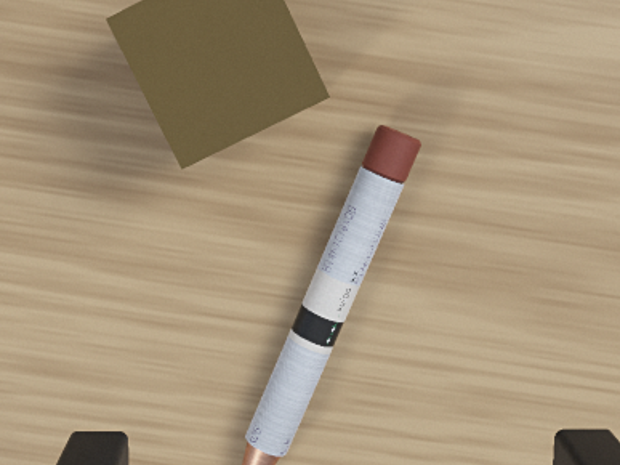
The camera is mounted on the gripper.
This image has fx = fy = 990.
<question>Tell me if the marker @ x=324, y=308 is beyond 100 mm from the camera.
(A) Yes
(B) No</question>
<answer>(A) Yes</answer>
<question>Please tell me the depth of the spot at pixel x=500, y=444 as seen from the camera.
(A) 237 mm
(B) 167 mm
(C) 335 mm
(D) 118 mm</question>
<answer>(C) 335 mm</answer>
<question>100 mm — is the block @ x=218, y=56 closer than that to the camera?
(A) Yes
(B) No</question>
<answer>(B) No</answer>
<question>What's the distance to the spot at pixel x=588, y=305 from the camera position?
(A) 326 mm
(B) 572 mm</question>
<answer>(A) 326 mm</answer>
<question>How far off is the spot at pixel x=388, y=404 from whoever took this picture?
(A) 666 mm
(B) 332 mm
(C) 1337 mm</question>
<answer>(B) 332 mm</answer>
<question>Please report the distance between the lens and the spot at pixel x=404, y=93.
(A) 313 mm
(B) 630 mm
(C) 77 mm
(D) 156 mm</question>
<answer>(A) 313 mm</answer>
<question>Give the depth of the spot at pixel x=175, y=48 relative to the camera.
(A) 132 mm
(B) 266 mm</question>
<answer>(B) 266 mm</answer>
